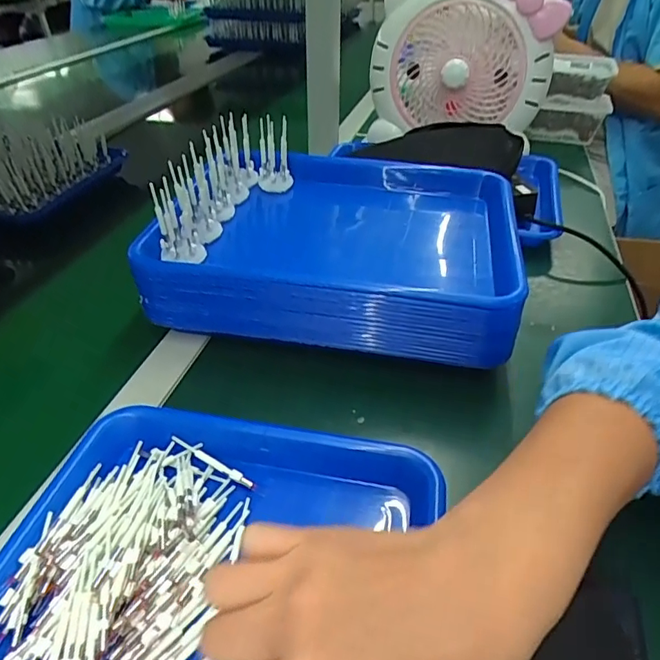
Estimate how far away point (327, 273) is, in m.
0.476
